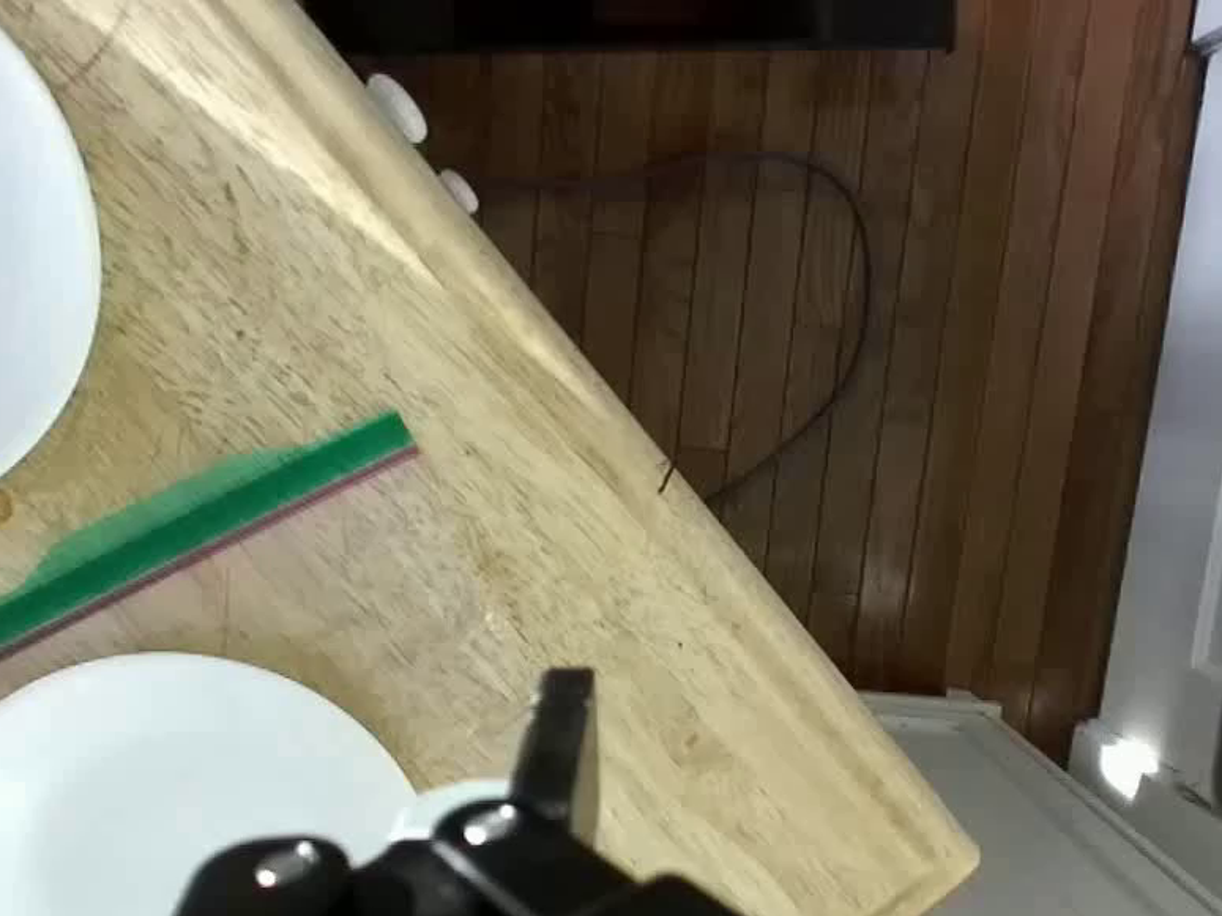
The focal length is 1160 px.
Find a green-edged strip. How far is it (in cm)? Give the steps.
Pixel: (178, 546)
Edge pixels: (151, 496), (185, 565)
Size in pixels = √((185 − 151)² + (565 − 496)²) = 77 px
Physical size ≈ 2.5 cm
Depth = focal length × physical size ÷ size in pixels = 1160 × 2.5 ÷ 77 = 37.7 cm
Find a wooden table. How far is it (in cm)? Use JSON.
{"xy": [681, 631], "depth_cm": 40.6}
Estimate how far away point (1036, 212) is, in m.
1.387
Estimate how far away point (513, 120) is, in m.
1.306
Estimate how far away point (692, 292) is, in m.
1.363
